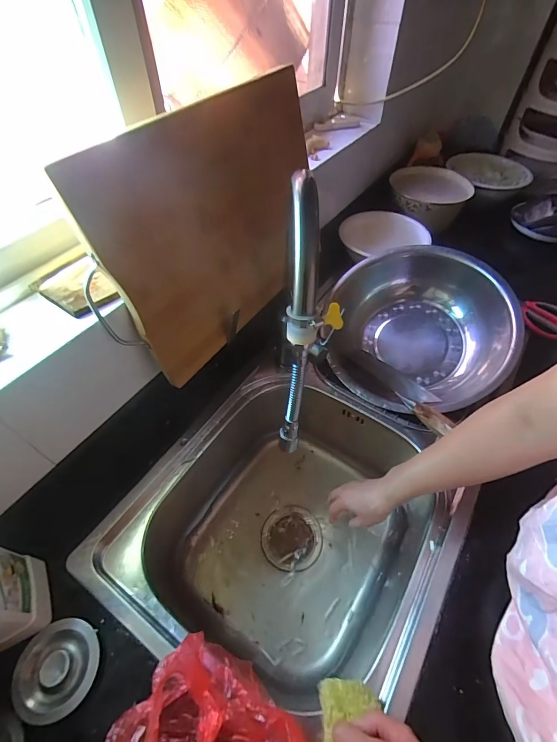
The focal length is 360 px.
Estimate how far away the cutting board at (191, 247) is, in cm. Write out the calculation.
Edge pixels: (59, 201), (296, 81)
Physical span ≈ 37.2 cm
Span in pixels = √((296 − 59)² + (201 − 81)²) = 266 px
Depth = focal length × physical span ÷ span in pixels = 360 × 37.2 ÷ 266 = 50.3 cm
